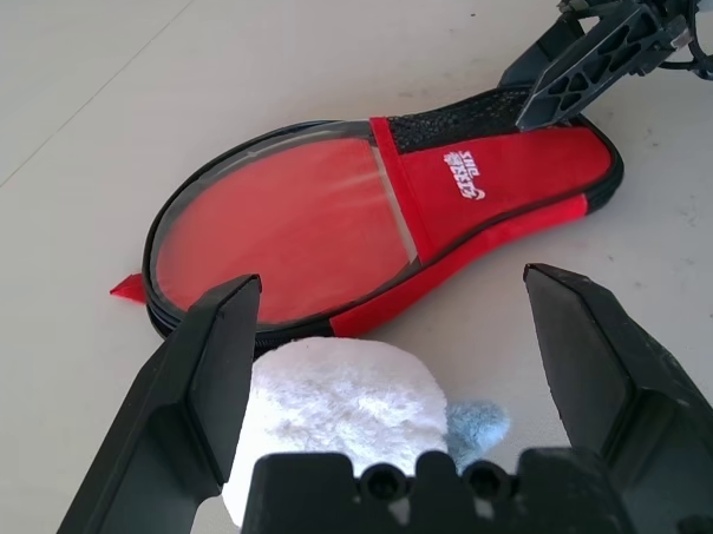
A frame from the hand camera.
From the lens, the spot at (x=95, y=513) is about 2.5 inches away.
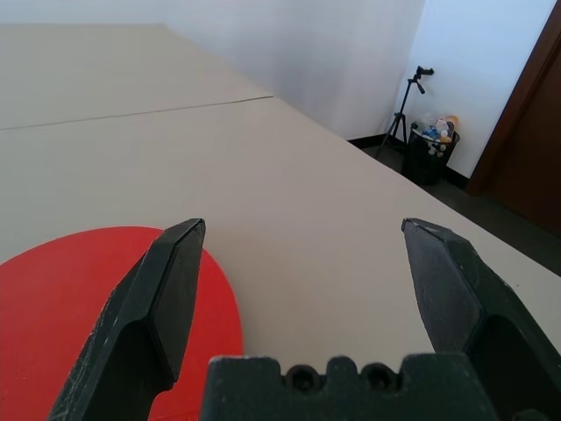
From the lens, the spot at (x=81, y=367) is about 2.6 inches away.
